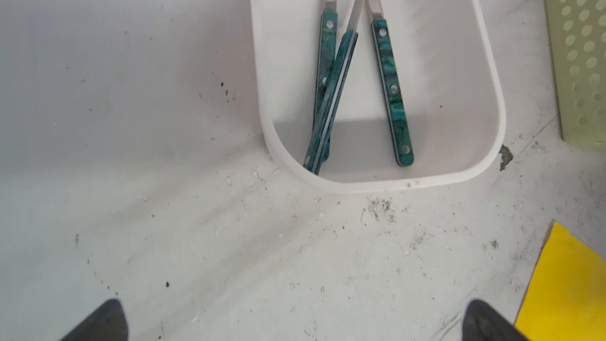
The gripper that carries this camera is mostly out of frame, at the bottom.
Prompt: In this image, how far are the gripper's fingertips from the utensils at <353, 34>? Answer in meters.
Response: about 0.218 m

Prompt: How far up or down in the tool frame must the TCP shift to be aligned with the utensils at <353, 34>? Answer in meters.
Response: 0.025 m up

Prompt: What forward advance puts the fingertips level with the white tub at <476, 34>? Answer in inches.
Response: about 7.6 in

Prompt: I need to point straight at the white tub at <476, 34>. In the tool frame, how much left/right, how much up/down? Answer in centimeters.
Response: 13.5 cm right; 2.9 cm up

